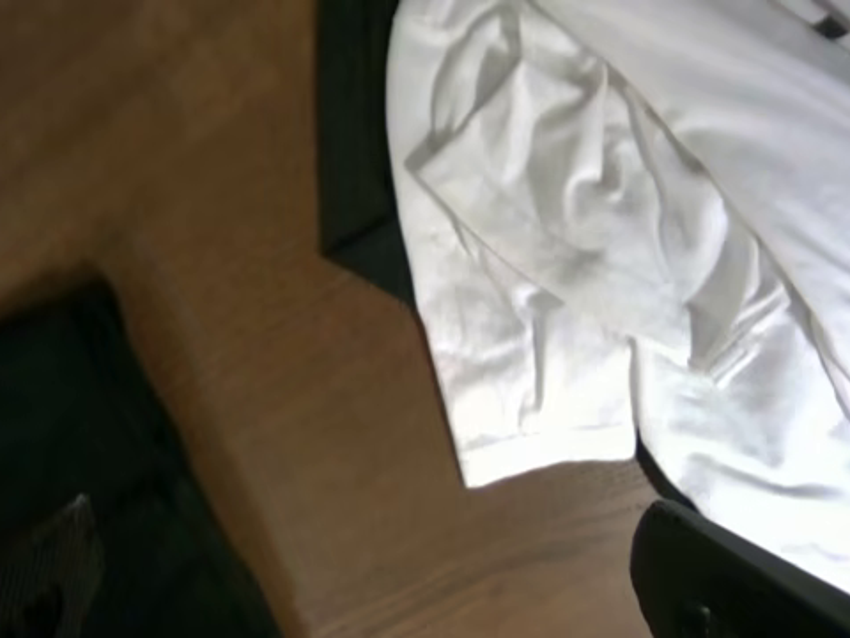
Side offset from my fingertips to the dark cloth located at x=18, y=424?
left by 18.7 centimeters
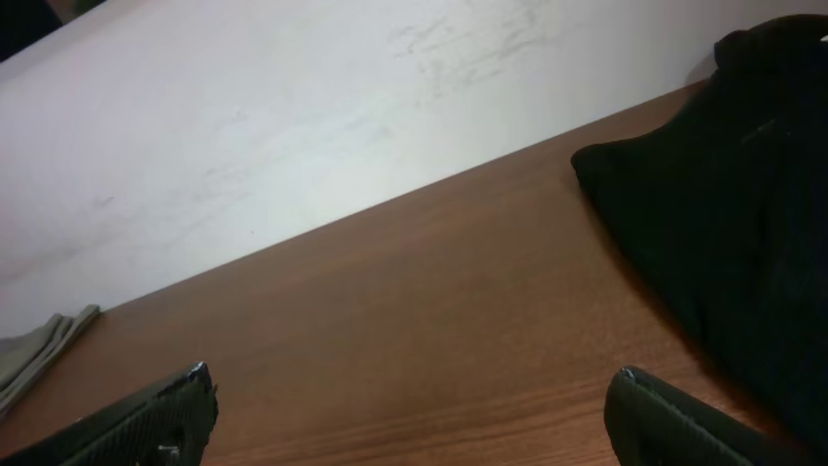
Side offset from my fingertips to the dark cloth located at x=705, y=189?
right by 24.6 centimeters
